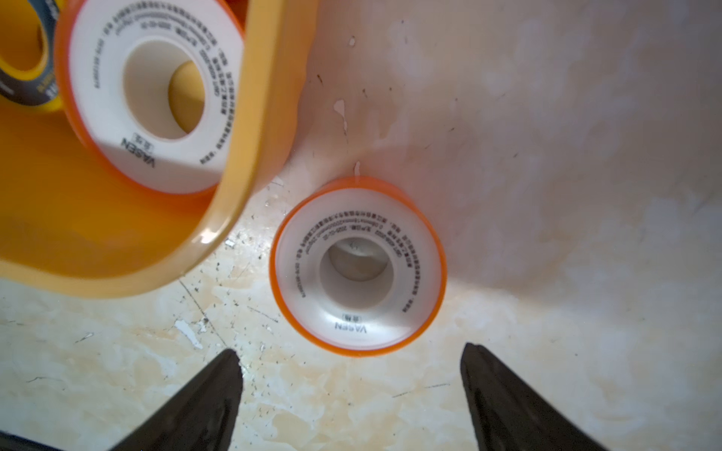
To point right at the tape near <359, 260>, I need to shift 0.002 metres right and 0.014 metres up.
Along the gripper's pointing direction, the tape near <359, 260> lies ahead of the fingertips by 0.043 metres.
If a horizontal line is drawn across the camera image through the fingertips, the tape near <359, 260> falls above it.
